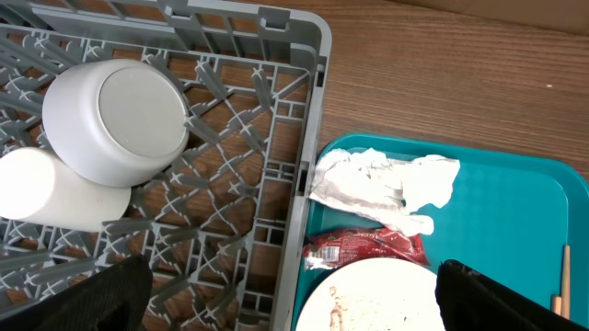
(1) The red wrapper seen at (340, 247) is to the right of the end effector, true?
1: Yes 2: No
Solution: 1
(2) The plate seen at (377, 294) is to the right of the end effector, true?
1: No 2: Yes
Solution: 2
(3) The white cup seen at (113, 102) is to the right of the end effector, true?
1: Yes 2: No
Solution: 2
(4) The plate seen at (377, 294) is how far from the camera?
1: 0.508 m 2: 0.818 m 3: 0.316 m 4: 0.196 m
Solution: 3
(5) up or down in the picture so the gripper points at the plate seen at (377, 294)
1: up 2: down
Solution: 2
(6) Along the direction of approach, how far does the red wrapper seen at (340, 247) lie ahead of the tips?
1: 0.176 m 2: 0.346 m 3: 0.681 m 4: 1.338 m
Solution: 1
